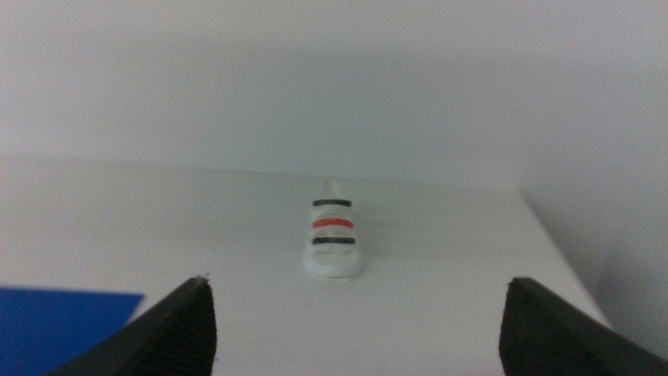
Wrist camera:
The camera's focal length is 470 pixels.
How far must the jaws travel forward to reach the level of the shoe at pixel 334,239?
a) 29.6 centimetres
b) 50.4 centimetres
a
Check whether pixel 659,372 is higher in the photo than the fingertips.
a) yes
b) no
b
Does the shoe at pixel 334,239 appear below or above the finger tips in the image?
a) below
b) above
b
